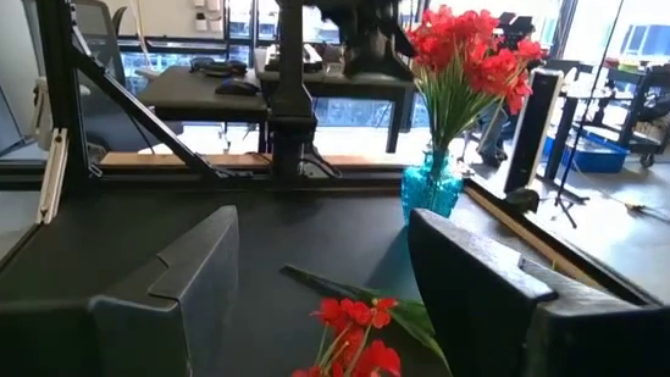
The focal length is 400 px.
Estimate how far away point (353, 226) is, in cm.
62.1
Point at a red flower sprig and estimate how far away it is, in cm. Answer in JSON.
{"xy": [350, 359], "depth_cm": 35.7}
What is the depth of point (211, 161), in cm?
80.2
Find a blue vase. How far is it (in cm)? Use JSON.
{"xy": [432, 186], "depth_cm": 59.0}
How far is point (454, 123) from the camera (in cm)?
55.3
